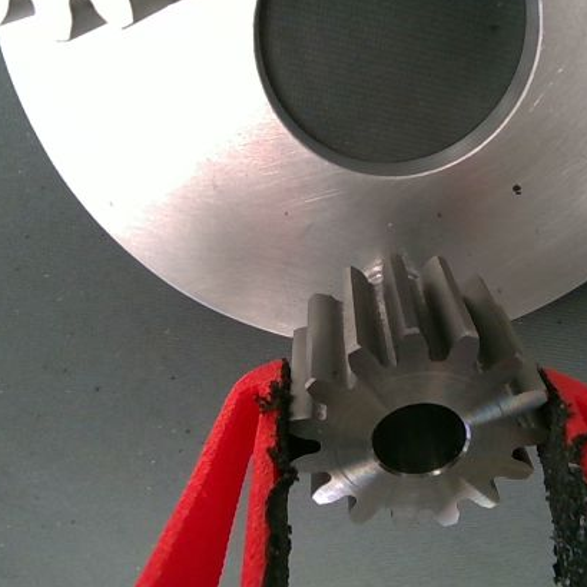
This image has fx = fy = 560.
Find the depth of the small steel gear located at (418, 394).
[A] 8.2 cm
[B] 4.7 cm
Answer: A
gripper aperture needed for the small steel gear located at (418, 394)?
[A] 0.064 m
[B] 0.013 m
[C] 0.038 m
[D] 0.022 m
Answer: C
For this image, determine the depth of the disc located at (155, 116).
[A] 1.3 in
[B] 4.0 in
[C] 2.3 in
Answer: B
